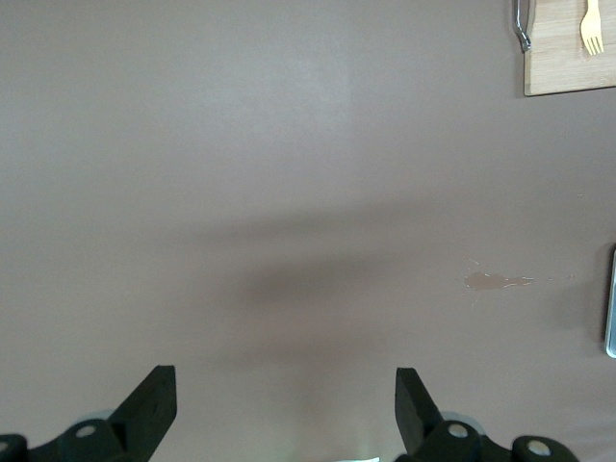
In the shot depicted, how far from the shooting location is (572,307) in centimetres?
61.5

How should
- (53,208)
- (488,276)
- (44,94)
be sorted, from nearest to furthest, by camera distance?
(44,94)
(53,208)
(488,276)

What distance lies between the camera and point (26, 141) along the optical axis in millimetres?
520

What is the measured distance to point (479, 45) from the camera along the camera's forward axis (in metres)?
0.511

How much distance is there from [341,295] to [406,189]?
0.193 meters

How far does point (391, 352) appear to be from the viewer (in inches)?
24.53

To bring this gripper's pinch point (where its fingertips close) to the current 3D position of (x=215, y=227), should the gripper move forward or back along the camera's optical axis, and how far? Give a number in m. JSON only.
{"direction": "forward", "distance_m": 0.396}

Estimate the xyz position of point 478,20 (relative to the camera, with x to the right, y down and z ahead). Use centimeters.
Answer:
(22.9, -29.2, 50.3)

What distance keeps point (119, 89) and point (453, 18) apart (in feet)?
1.529

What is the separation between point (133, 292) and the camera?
580 millimetres

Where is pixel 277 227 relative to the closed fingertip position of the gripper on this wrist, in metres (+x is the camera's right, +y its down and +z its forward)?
(-0.040, -0.074, 0.400)

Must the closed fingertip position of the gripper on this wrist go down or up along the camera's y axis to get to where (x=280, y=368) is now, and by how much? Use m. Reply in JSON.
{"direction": "down", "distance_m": 0.160}

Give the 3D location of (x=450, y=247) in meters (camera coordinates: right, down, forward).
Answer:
(0.219, 0.020, 0.582)

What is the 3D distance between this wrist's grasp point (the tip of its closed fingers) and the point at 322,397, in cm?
52.3

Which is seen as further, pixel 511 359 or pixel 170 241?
pixel 511 359

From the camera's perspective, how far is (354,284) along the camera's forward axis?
1.937 ft

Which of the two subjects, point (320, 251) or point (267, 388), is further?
point (267, 388)

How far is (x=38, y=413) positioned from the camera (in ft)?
2.055

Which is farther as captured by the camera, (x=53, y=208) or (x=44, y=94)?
(x=53, y=208)

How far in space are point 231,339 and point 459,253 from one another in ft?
1.279

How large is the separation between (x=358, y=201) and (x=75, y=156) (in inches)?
16.25

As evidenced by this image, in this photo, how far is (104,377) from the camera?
615mm

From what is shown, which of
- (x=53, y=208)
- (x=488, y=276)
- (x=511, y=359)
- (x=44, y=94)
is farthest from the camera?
(x=511, y=359)

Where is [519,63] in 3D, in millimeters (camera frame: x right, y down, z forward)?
(292, -241, 518)

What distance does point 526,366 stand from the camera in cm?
63.9

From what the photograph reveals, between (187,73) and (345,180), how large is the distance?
264 millimetres

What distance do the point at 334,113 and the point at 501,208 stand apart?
29.4 centimetres
